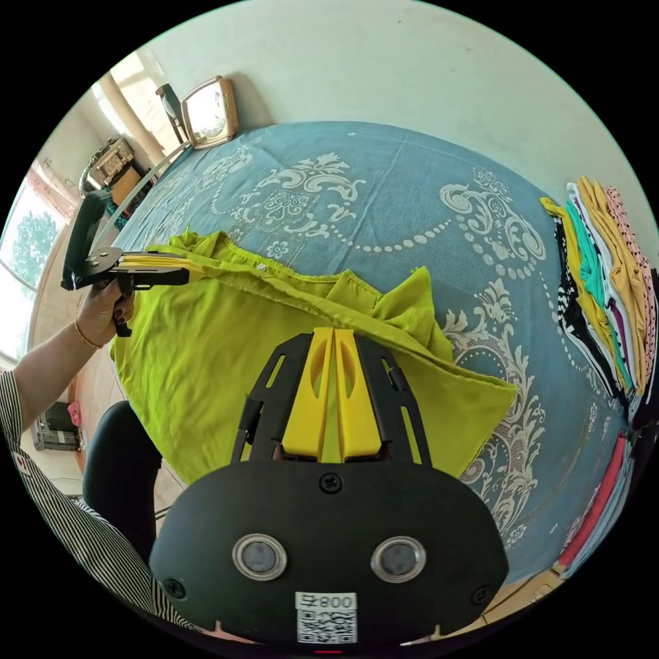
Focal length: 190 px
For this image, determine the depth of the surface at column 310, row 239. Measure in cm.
approx. 36.7 centimeters
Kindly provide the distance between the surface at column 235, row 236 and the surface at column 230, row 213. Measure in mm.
approx. 117 millimeters
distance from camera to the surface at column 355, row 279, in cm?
approx. 31.3 centimeters
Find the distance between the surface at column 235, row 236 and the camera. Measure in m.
approx. 0.410 meters
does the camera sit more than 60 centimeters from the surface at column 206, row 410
no
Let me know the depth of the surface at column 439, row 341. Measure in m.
approx. 0.236 meters
